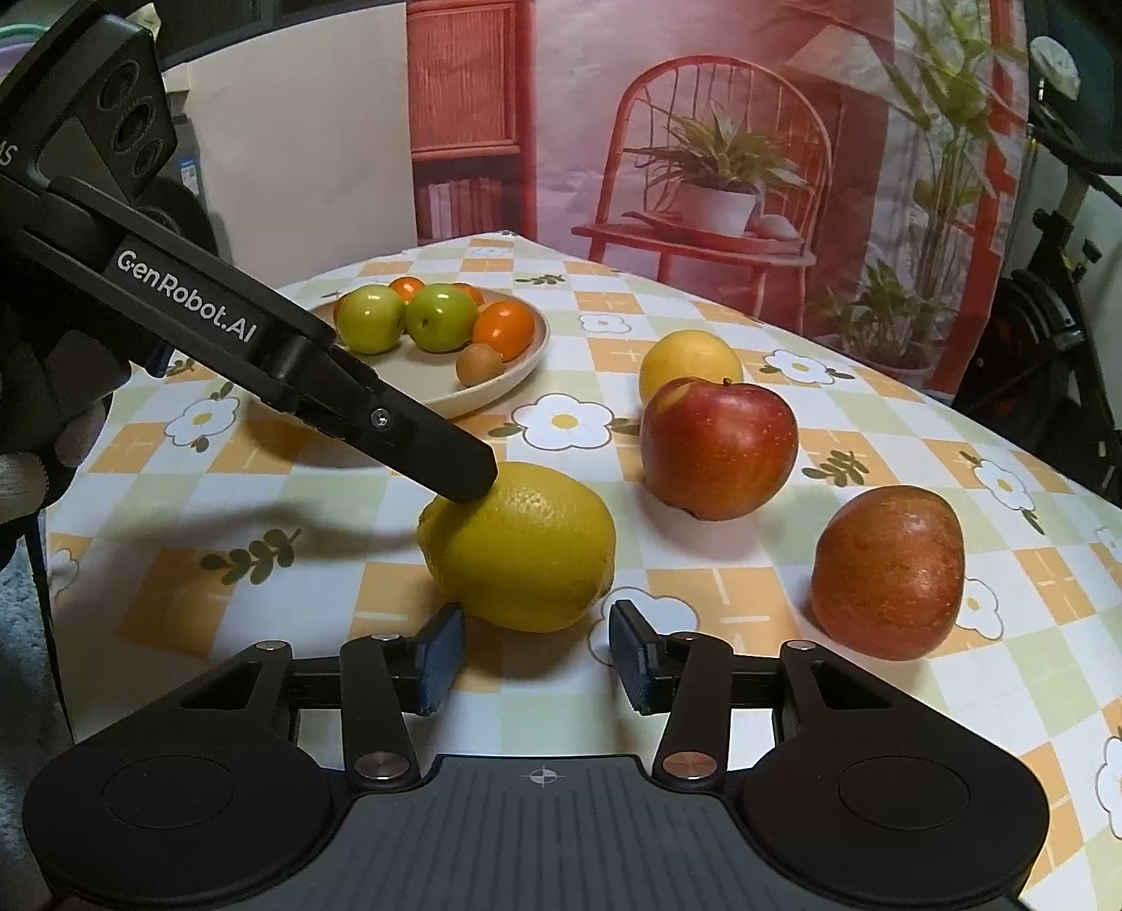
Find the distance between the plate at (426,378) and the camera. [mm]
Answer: Roughly 306 millimetres.
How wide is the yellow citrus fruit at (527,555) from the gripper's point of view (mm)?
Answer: Roughly 50 millimetres.
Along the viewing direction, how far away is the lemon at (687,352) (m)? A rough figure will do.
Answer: Roughly 0.24 metres.
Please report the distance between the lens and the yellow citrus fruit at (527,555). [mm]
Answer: Roughly 128 millimetres.
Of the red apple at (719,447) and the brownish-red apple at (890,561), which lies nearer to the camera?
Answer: The brownish-red apple.
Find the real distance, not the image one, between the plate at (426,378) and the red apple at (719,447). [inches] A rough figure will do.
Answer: Roughly 7 inches.
